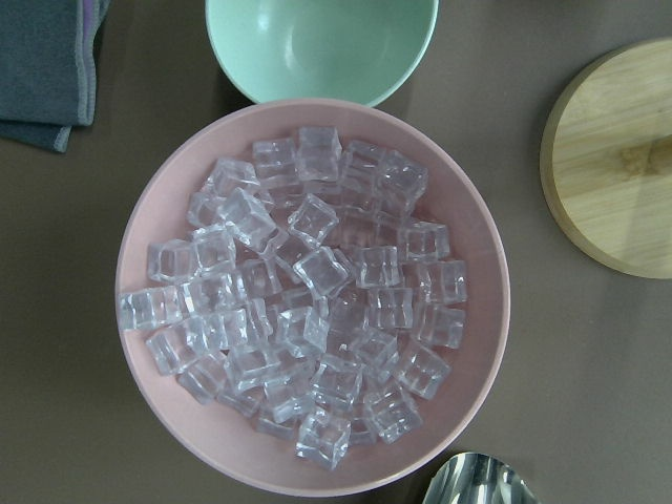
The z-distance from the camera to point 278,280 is 11.5 in.
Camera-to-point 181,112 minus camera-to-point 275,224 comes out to 2.6 in.
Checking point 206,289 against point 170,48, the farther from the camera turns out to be point 170,48.
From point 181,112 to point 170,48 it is 1.9 in.
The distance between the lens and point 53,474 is 14.6 in.
